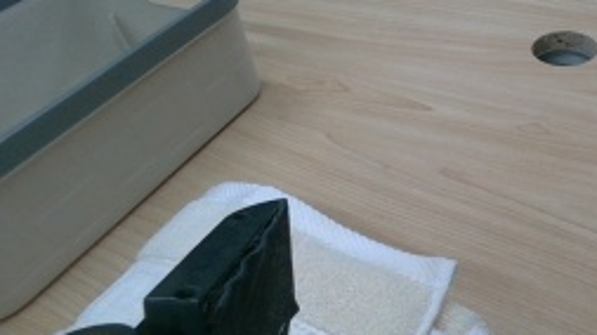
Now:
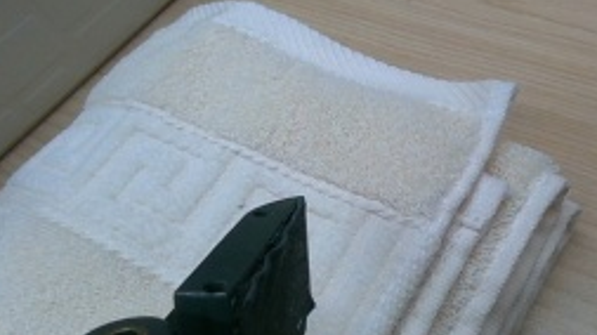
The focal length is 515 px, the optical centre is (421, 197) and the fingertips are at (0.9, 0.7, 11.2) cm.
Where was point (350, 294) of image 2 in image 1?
out of view
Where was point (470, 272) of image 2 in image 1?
out of view
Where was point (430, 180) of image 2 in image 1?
[396, 333]
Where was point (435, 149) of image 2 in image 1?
[400, 310]
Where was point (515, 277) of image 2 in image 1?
out of view
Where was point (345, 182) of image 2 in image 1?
[337, 332]
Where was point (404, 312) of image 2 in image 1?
out of view
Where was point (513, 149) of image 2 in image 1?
[454, 309]
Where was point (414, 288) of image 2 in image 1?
out of view
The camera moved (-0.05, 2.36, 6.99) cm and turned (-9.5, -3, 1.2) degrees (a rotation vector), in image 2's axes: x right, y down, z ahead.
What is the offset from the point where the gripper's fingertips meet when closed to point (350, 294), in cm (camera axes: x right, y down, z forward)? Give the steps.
Same point in image 1: out of view, so can't triangulate
Estimated depth ≈ 12.6 cm
Right of the camera = (x − centre x) × depth / focal length = (350 − 421) × 12.6 / 515 = -1.7 cm
Down from the camera = (y − centre y) × depth / focal length = (294 − 197) × 12.6 / 515 = 2.4 cm
Offset = (right, down, depth) − fingertips = (-1.7, 2.4, 12.6) − (0.9, 0.7, 11.2) = (-2.6, 1.7, 1.4) cm
Would the fingertips close on that exact spot? no
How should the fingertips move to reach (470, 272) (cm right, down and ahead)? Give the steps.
Same point in image 1: out of view, so can't triangulate
Estimated depth ≈ 13.0 cm
Right of the camera = (x − centre x) × depth / focal length = (470 − 421) × 13.0 / 515 = 1.2 cm
Down from the camera = (y − centre y) × depth / focal length = (272 − 197) × 13.0 / 515 = 1.9 cm
Offset = (right, down, depth) − fingertips = (1.2, 1.9, 13.0) − (0.9, 0.7, 11.2) = (0.3, 1.2, 1.8) cm
Would the fingertips close on that exact spot? maybe
